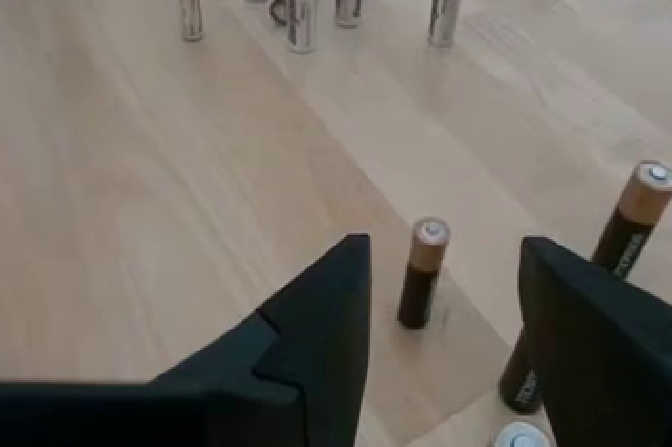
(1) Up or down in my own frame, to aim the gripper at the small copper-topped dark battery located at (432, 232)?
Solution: Down
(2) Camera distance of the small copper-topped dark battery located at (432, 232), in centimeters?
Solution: 17.0 centimeters
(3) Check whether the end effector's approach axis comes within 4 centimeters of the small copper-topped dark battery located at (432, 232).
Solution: Yes
